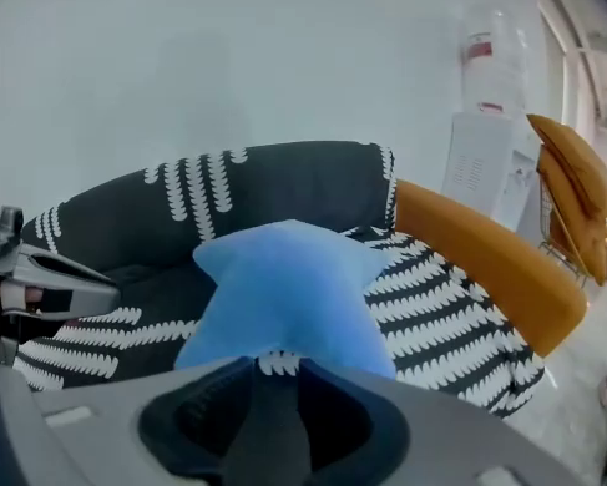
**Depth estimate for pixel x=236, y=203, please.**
48.5 centimeters

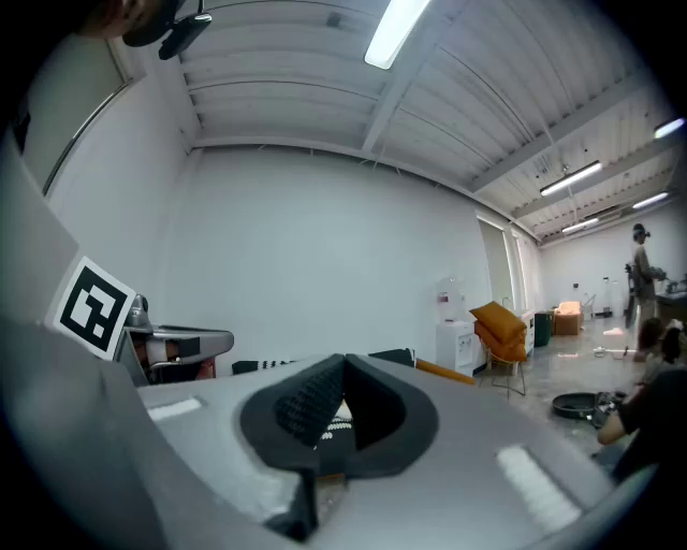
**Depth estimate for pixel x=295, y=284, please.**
127.3 centimeters

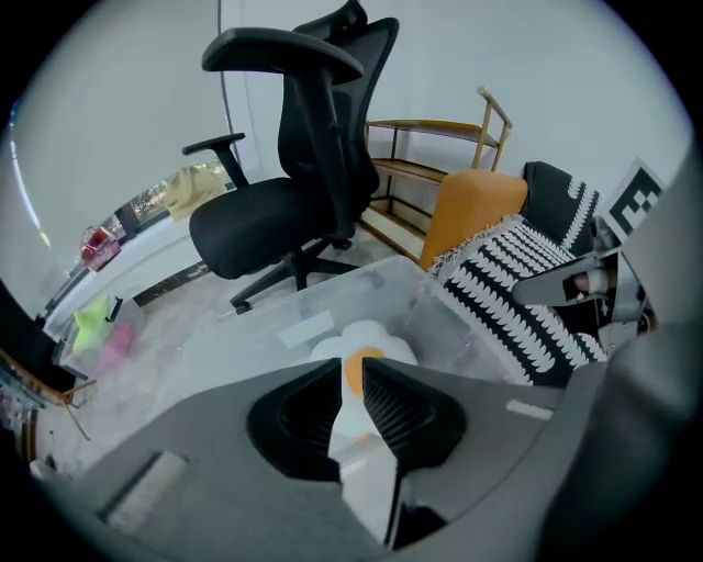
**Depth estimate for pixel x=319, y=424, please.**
7.6 centimeters

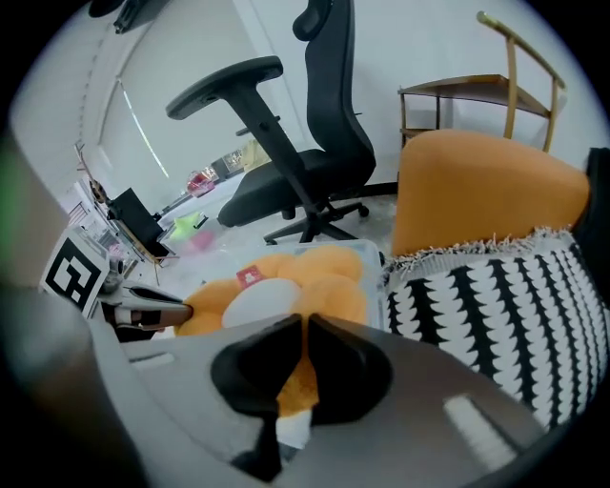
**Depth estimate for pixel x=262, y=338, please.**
6.5 centimeters

